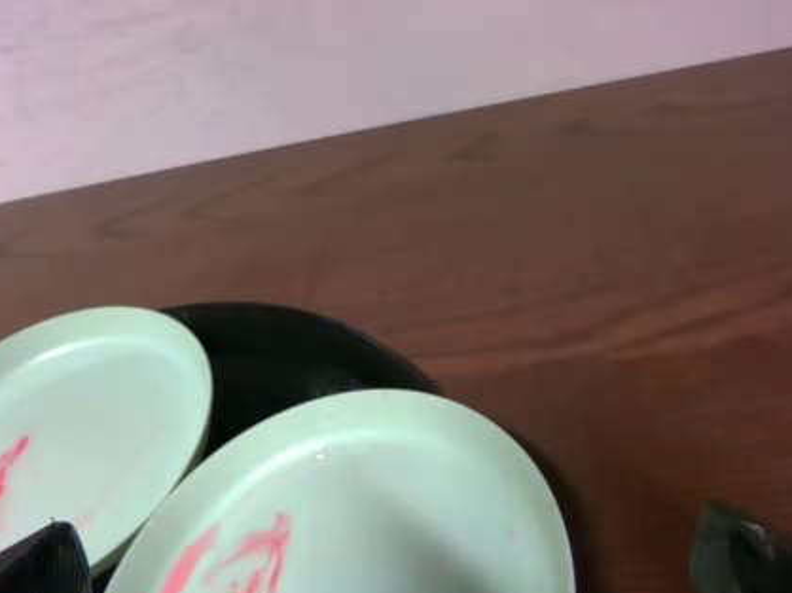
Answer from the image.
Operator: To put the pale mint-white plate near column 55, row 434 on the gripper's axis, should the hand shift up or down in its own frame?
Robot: Down.
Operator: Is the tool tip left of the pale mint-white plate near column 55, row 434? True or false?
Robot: False.
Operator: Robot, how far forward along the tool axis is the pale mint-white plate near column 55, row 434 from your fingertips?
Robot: 8.3 inches.
